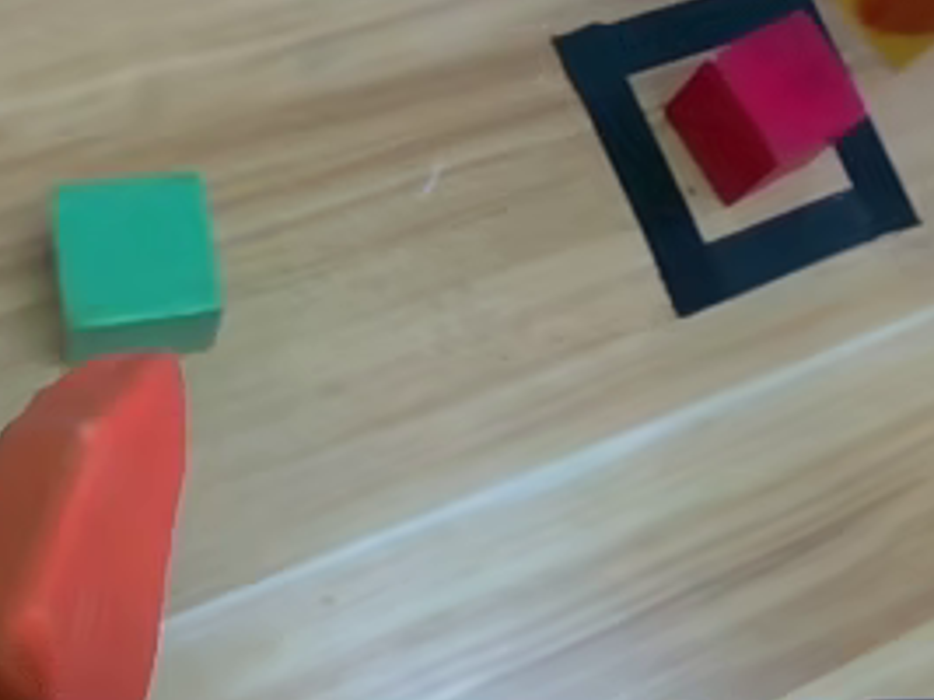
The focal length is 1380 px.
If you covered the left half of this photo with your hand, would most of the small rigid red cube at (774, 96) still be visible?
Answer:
yes
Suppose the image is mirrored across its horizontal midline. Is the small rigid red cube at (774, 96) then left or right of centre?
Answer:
right
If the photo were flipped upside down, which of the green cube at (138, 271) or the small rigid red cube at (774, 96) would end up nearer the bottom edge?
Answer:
the small rigid red cube
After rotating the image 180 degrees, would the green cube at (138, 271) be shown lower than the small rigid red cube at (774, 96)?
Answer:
no
